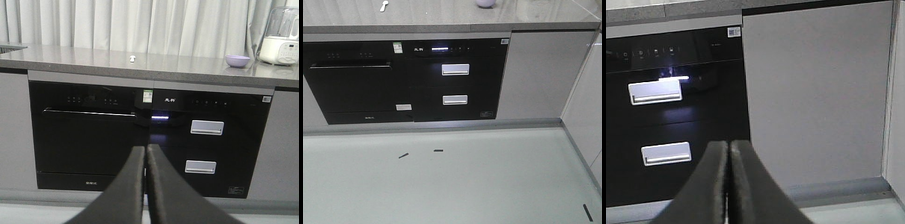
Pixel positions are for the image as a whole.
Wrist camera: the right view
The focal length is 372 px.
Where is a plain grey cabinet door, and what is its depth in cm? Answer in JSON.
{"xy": [813, 95], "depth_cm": 123.4}
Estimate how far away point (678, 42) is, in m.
1.146
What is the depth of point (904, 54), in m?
1.109
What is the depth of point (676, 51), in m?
1.157
